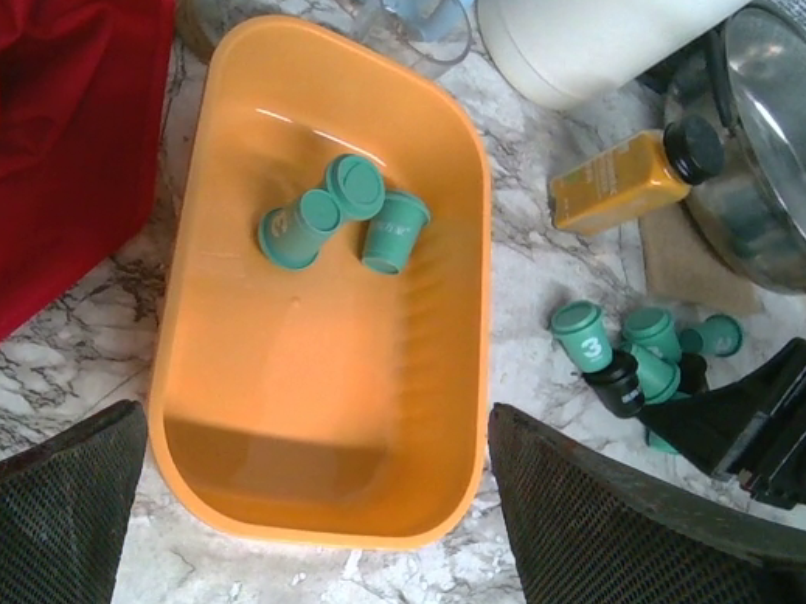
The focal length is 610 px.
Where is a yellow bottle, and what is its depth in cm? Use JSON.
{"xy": [651, 170], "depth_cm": 38.6}
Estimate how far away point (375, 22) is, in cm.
32.4
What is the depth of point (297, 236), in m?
0.306
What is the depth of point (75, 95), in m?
0.284
